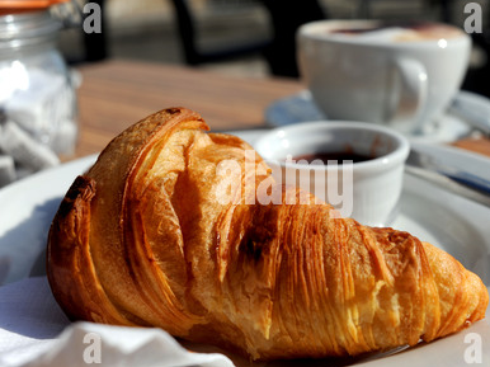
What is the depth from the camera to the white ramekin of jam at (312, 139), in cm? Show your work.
Opposite edges: (260, 136), (387, 220)
Actual size across the view ≈ 6.6 cm
Size in the image = sqrt((387 - 260)^2 + (220 - 136)^2) = 152 px
Focal length ≈ 680 px
Distance = focal length * actual size / size in the image = 680 * 6.6 / 152 = 29.5 cm
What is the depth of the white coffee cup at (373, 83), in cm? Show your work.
Opposite edges: (296, 57), (468, 66)
Actual size across the view ≈ 9.9 cm
Size in the image = sqrt((468 - 296)^2 + (66 - 57)^2) = 172 px
Distance = focal length * actual size / size in the image = 680 * 9.9 / 172 = 39.1 cm
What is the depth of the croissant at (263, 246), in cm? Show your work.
Opposite edges: (113, 138), (460, 330)
Actual size across the view ≈ 12.5 cm
Size in the image = sqrt((460 - 113)^2 + (330 - 138)^2) = 397 px
Distance = focal length * actual size / size in the image = 680 * 12.5 / 397 = 21.4 cm
